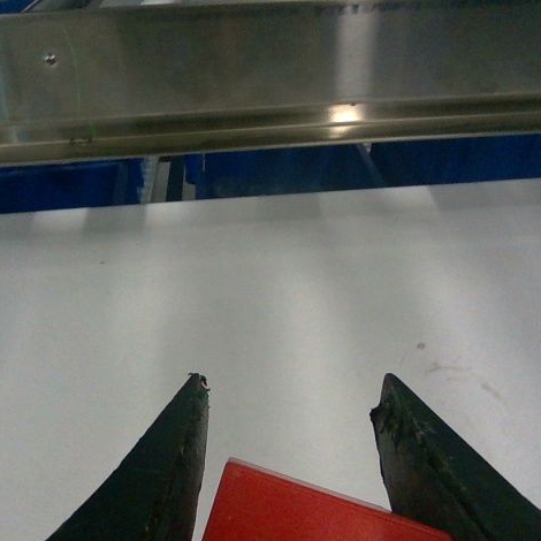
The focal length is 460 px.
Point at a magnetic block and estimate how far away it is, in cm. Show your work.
Location: (442, 486)
Edge pixels: (430, 525), (486, 463)
Size in pixels = sqrt((486 - 430)^2 + (525 - 463)^2) = 84 px
Physical size: about 1.4 cm
Depth = focal length * physical size / size in pixels = 460 * 1.4 / 84 = 7.7 cm
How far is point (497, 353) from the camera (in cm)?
33.4
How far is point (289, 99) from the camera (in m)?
0.33
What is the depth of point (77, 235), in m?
0.42
